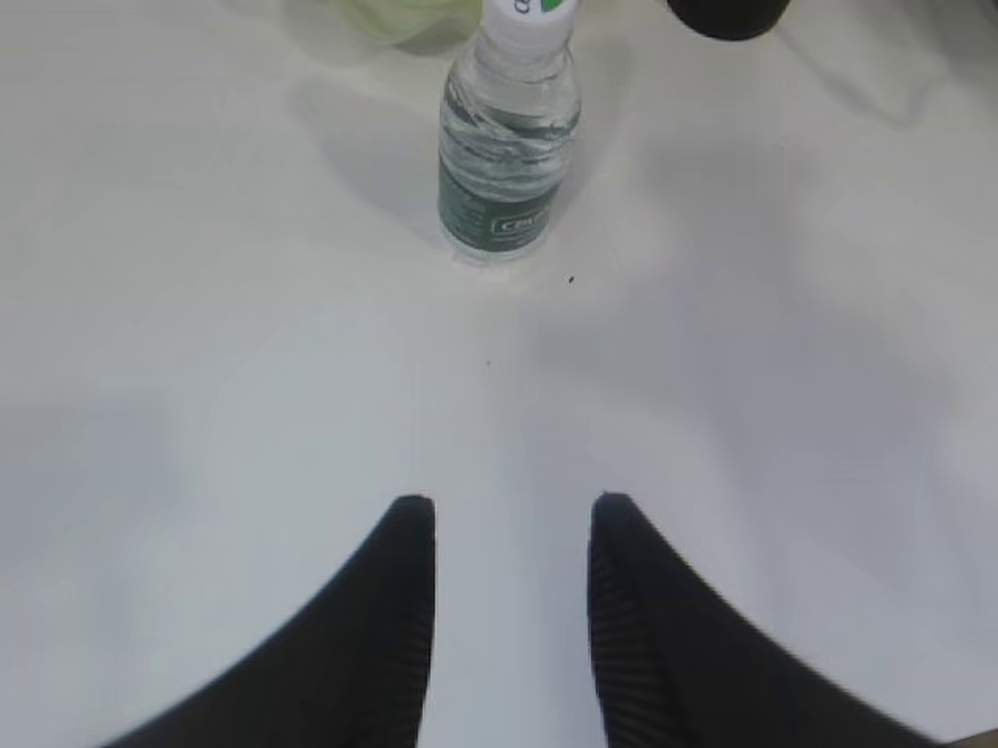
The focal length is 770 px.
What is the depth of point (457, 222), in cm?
37.6
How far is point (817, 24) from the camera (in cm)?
48.4
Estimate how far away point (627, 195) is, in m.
0.438
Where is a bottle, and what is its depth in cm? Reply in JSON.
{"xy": [507, 148], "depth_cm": 31.2}
